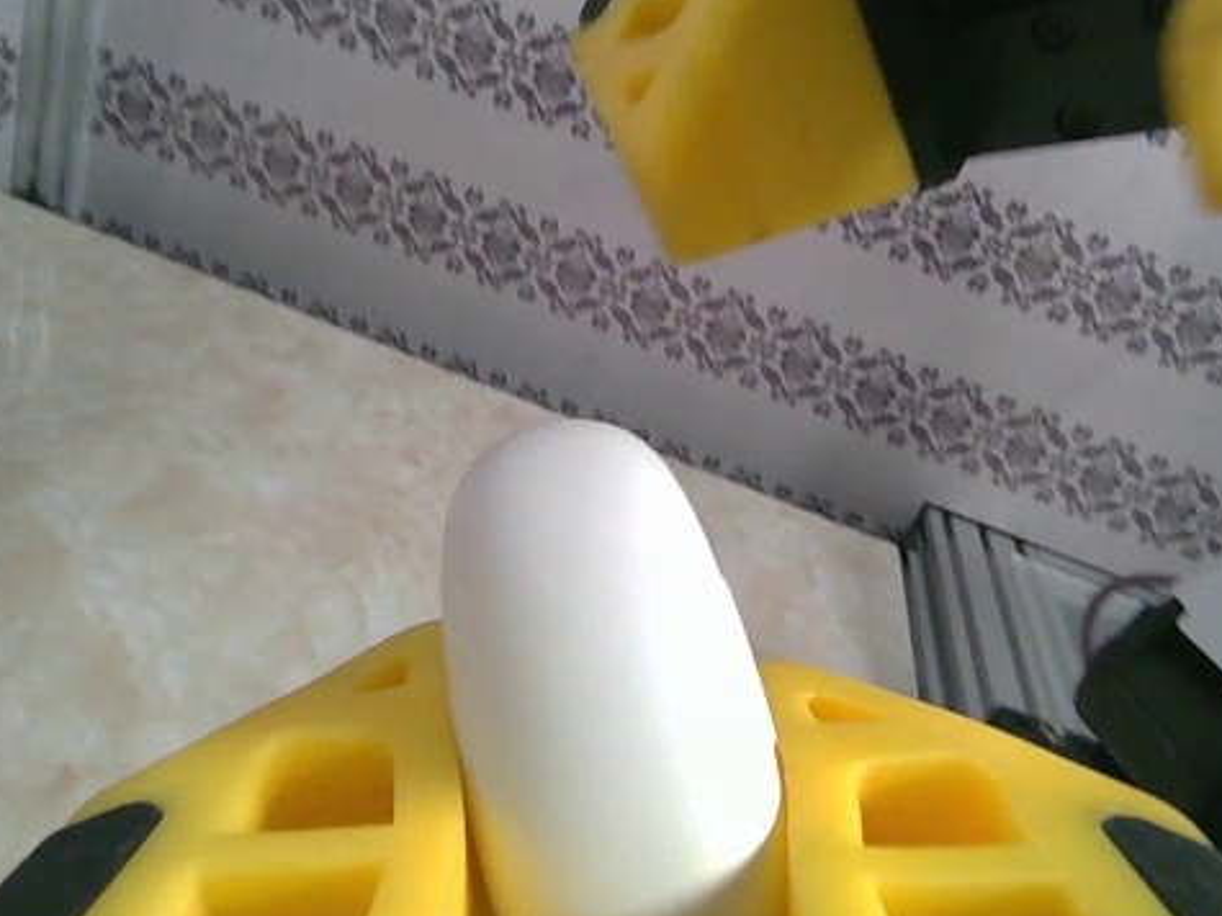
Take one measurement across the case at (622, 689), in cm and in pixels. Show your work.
Physical span ≈ 2.1 cm
Opposite edges: (453, 720), (757, 666)
Span in pixels = √((757 - 453)² + (720 - 666)²) = 309 px
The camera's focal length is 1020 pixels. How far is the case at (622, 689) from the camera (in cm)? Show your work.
Distance = focal length · physical span / span in pixels = 1020 · 2.1 / 309 = 6.9 cm
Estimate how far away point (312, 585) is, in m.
0.495
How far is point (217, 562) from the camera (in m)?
0.486
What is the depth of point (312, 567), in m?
0.506
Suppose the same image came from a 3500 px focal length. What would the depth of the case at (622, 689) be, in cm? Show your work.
Distance = focal length · physical span / span in pixels = 3500 · 2.1 / 309 = 23.8 cm
